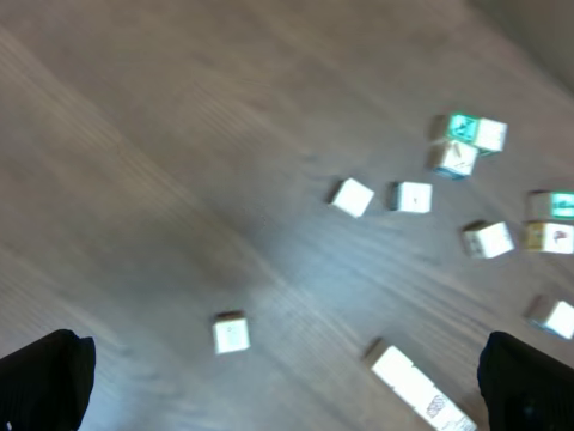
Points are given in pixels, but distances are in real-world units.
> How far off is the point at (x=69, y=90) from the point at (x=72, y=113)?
0.025 meters.
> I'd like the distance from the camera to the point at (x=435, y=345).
0.434 meters.
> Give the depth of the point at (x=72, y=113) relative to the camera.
0.403 meters.
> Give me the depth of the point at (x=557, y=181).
0.462 meters.
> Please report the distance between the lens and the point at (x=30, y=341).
0.386 meters.
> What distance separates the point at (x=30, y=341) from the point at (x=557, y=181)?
0.609 meters.
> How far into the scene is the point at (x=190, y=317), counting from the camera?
0.406 meters.
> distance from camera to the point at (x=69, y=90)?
0.404 meters.
